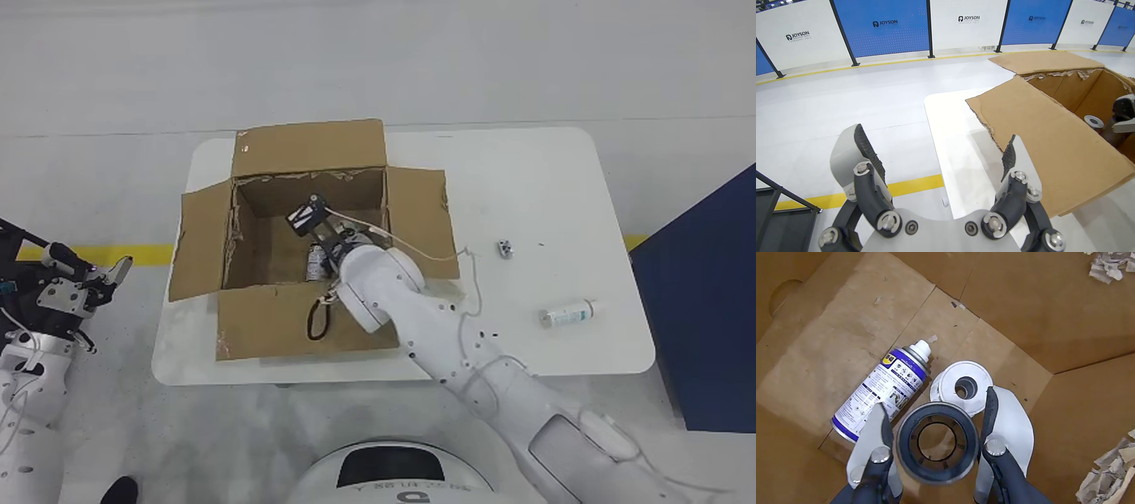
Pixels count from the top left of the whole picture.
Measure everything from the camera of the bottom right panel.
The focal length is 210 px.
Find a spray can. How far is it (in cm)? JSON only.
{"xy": [882, 387], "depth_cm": 17.7}
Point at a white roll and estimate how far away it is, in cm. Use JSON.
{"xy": [951, 380], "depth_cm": 16.8}
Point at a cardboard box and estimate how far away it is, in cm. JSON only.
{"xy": [1081, 307], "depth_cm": 15.0}
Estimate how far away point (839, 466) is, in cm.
20.4
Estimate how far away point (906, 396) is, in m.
0.188
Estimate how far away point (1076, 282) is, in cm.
13.5
